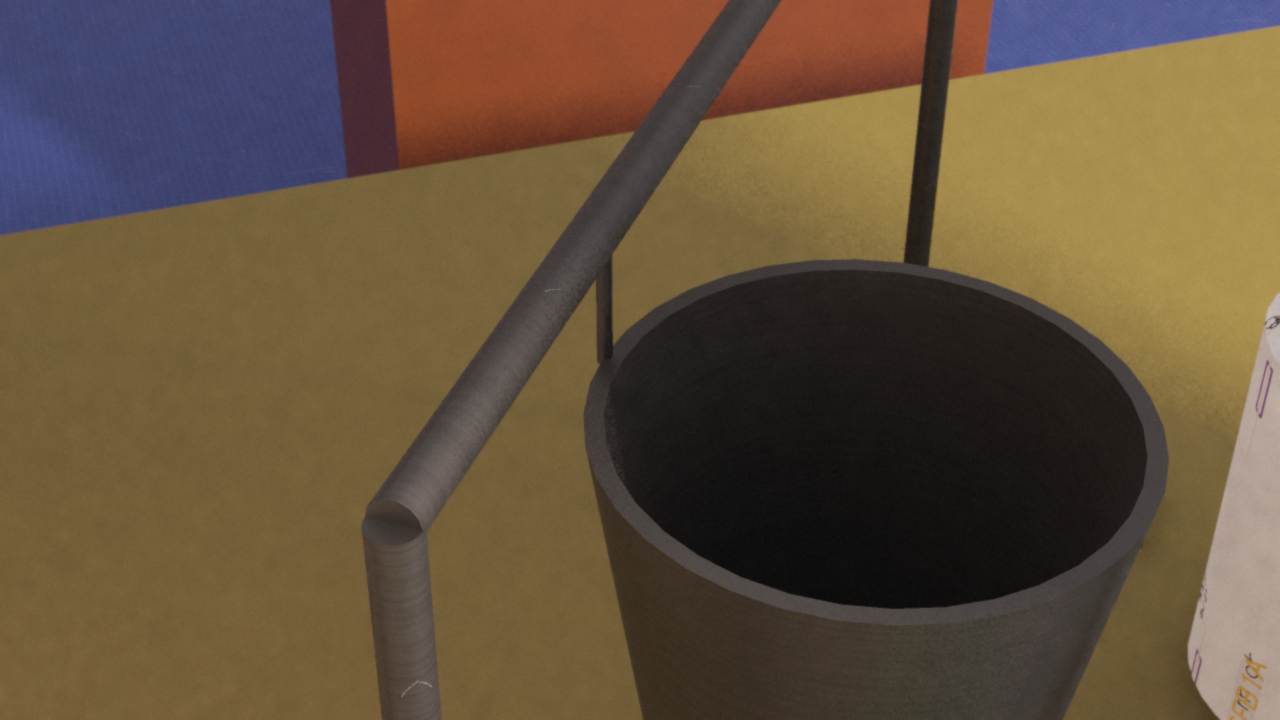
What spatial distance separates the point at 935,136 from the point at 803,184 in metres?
0.214

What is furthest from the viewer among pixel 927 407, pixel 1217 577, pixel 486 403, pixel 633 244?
pixel 633 244

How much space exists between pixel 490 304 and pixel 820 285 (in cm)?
39.0

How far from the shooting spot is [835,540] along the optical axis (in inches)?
13.39

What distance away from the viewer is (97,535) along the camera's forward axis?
1.968 ft

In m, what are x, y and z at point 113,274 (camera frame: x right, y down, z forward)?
(-0.191, -0.031, 0.713)

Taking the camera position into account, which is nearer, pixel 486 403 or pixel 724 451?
pixel 486 403

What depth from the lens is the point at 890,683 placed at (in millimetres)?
261

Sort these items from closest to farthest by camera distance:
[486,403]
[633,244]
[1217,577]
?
[486,403] → [1217,577] → [633,244]

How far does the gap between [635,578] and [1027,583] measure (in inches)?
3.07

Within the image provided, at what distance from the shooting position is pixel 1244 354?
67.7cm

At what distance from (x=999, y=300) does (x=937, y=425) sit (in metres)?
0.026

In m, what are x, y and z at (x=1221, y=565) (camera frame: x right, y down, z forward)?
(0.153, 0.054, 0.519)

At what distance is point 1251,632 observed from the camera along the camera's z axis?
1.675 ft

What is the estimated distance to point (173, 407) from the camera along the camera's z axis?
651mm

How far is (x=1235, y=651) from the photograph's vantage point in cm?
51.9

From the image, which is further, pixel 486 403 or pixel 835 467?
pixel 835 467

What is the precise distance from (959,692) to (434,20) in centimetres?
120.0

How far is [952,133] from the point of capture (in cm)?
79.7

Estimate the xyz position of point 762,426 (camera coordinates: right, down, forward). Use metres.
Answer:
(0.020, 0.011, 0.327)

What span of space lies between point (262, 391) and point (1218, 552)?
31.3cm

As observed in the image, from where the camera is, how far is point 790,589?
1.128 ft

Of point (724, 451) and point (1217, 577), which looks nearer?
point (724, 451)
